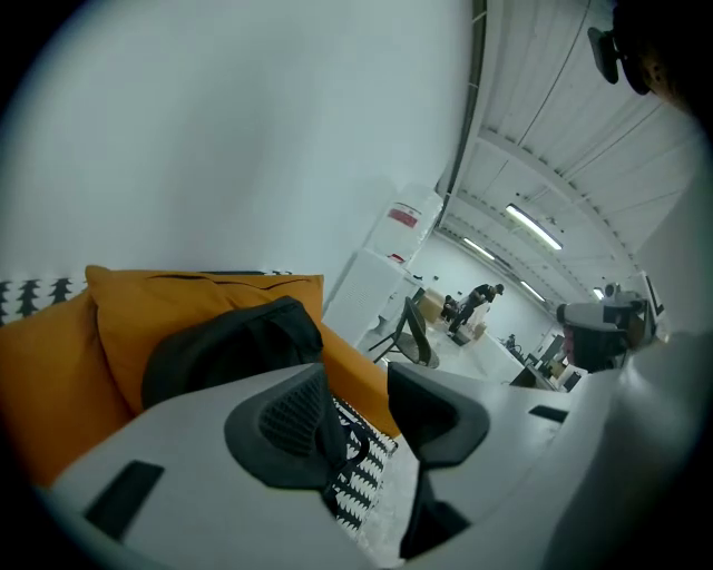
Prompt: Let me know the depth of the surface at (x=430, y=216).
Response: Somewhere near 93.0 cm.

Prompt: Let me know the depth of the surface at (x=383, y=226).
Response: Somewhere near 100.9 cm.

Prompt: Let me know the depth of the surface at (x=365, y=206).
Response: Somewhere near 86.0 cm.

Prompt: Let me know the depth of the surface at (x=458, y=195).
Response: Somewhere near 342.8 cm.

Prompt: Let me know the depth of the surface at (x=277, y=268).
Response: Somewhere near 57.4 cm.

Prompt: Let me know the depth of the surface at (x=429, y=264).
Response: Somewhere near 590.6 cm.

